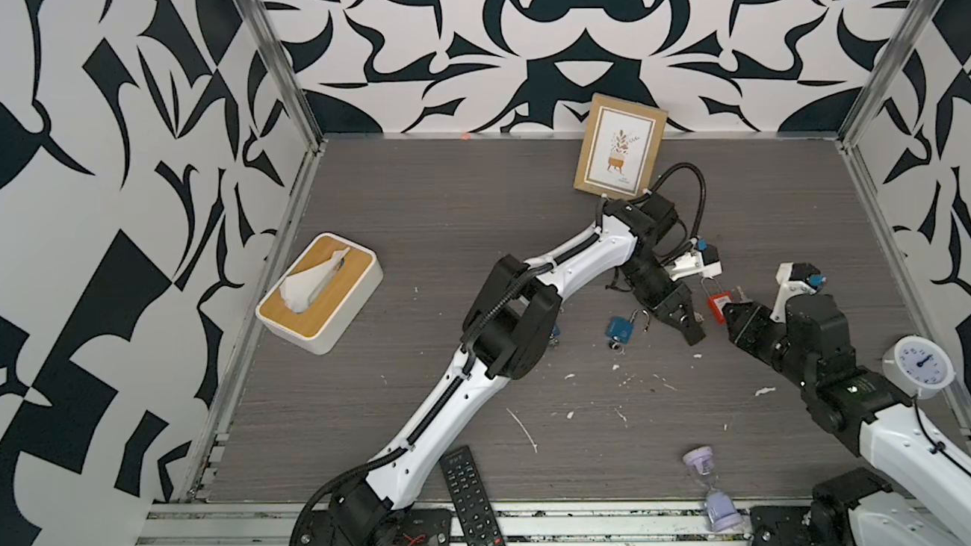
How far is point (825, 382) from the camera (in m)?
0.65
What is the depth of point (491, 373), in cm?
66.8
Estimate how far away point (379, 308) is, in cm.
98.5
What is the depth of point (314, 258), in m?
0.97
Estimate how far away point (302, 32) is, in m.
1.08
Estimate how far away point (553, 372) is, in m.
0.91
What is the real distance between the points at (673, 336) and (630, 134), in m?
0.38
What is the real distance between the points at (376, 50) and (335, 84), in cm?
12.5
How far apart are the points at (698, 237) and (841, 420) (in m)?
0.37
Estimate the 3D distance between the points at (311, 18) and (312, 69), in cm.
12.5
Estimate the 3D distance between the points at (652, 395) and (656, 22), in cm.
67.2
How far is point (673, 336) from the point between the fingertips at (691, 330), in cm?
3.1
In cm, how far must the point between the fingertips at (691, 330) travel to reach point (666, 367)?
7.4
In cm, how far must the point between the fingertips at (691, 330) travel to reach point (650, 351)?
7.5
